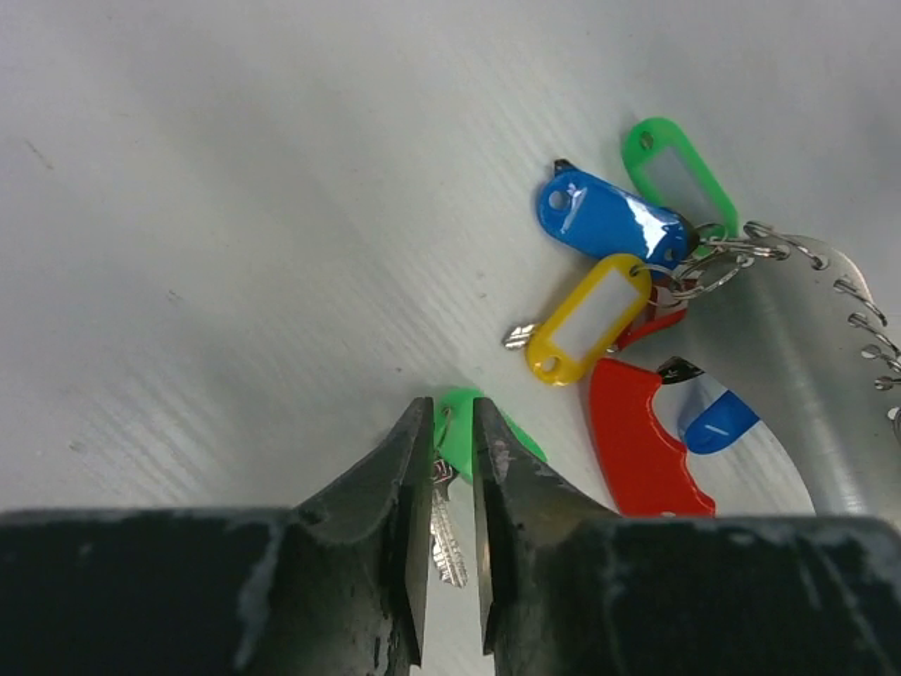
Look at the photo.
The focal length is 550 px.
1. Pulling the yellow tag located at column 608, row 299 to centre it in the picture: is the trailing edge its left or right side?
Right.
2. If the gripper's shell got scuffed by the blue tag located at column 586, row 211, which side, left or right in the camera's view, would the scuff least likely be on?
Left.
